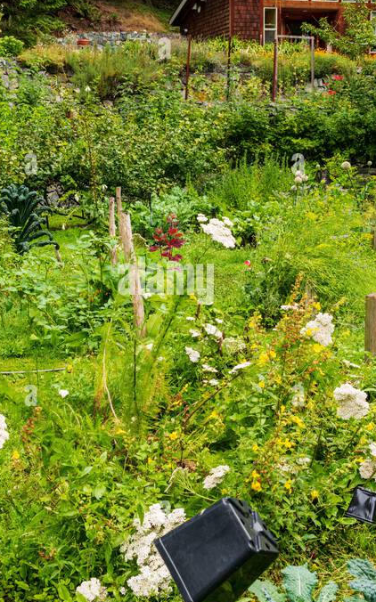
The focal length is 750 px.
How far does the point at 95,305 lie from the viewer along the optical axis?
527cm

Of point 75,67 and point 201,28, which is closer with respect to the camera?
point 75,67

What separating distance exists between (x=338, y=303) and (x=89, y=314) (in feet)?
6.03

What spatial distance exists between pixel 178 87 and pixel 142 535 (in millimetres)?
12467

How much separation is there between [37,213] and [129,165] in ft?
5.70

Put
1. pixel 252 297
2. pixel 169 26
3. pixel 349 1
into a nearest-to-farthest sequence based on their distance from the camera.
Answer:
1. pixel 252 297
2. pixel 349 1
3. pixel 169 26

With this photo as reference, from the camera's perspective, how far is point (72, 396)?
349 cm

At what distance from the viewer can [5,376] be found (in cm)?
430

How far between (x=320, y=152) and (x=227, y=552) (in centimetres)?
1169

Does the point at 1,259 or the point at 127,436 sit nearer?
the point at 127,436

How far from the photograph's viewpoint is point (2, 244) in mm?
7265

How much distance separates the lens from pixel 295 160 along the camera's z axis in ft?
39.0

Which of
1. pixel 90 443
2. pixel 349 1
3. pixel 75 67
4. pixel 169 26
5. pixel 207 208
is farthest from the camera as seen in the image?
pixel 169 26

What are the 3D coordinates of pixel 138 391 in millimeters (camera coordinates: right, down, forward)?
(-225, 410, 3383)

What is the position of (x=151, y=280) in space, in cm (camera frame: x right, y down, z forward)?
(-25, -13, 505)

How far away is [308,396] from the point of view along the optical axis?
3.53m

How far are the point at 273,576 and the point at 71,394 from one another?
1.25 meters

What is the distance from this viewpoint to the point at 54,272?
250 inches

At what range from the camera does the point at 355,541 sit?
3.00 metres

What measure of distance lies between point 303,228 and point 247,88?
7.42 m

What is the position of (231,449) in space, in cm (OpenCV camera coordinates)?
(20, 69, 347)

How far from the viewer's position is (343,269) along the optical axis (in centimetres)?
634

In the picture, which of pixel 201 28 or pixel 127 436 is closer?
pixel 127 436
